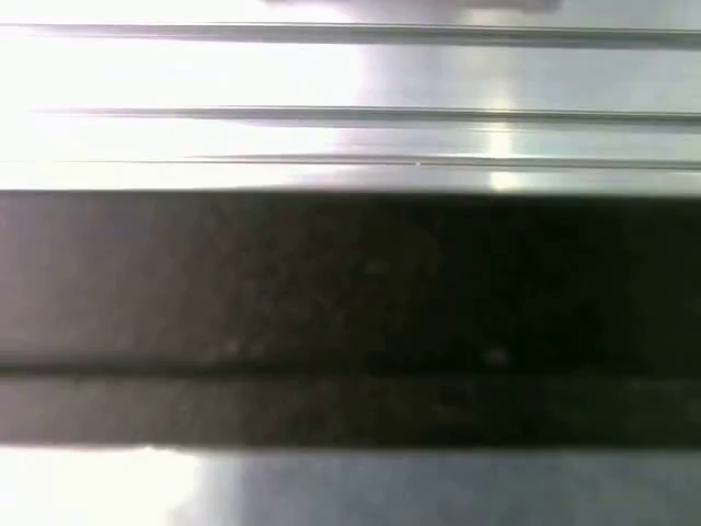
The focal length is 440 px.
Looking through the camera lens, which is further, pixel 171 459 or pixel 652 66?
pixel 652 66

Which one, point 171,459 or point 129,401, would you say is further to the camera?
point 129,401

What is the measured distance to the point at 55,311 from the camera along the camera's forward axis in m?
0.19

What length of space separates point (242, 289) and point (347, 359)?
2.25 inches

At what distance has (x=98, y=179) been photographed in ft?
0.64

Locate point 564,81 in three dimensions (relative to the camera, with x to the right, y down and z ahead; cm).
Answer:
(10.1, -8.6, 20.0)

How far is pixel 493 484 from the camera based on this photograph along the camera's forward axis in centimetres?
16.5

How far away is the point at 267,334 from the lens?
0.19 metres

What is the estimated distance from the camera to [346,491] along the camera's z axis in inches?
6.40

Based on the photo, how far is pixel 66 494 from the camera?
16.3cm

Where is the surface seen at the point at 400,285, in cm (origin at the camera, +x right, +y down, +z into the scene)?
(2.4, 0.8, 19.9)

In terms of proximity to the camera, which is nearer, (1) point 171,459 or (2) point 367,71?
(1) point 171,459

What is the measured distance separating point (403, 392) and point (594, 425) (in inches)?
3.32

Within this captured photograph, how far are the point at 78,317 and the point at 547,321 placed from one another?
0.21 m

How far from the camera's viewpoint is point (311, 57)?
0.651 ft

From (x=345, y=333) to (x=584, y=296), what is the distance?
0.364ft

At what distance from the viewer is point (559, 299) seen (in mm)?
198

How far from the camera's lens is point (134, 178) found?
0.20 meters

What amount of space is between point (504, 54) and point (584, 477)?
0.18 meters

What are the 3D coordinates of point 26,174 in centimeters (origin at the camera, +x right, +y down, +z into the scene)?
(-14.6, -4.2, 19.5)

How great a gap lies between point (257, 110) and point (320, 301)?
0.303 feet
